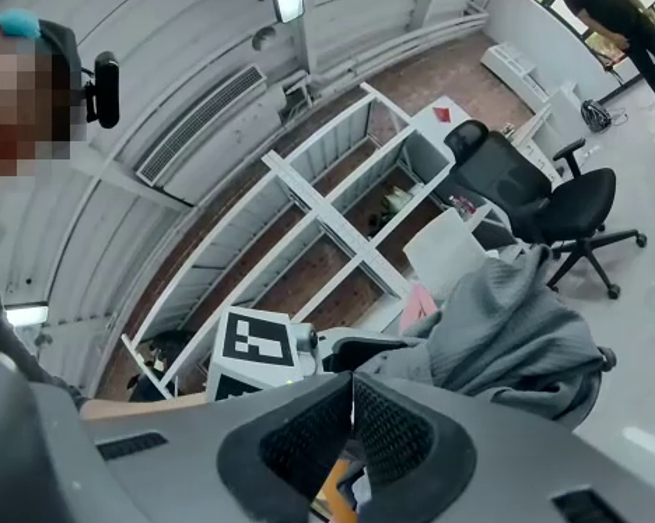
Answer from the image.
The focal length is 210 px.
Q1. need distance point 175,262 to point 220,256
Give it in cm. Spell it out.
A1. Eighty-four centimetres

Q2. Between point 261,241 and point 409,175, what's the distance? Give it in cm. Spell it out.
A2. One hundred sixty-four centimetres

Q3. Distance to point 175,262 exceeds distance to point 400,206 by how much? Give it in cm. Spell it out.
A3. Sixty-three centimetres

Q4. Camera distance of point 382,174? Give it in cm. Spell it out.
A4. One hundred ninety-nine centimetres

Q5. If you stretched a string from point 382,174 straight to point 385,132, how long would it be? Give it in cm. Spell it out.
A5. Sixty-one centimetres

Q6. I need to know which is nearer the camera, point 220,256 or point 385,132.
A6. Point 220,256

Q7. depth from camera for point 409,175
Give it in cm. Spell it out.
A7. One hundred ninety-nine centimetres

Q8. From the camera, how far is point 261,241? Give it in cm. Spell it out.
A8. Two hundred nine centimetres

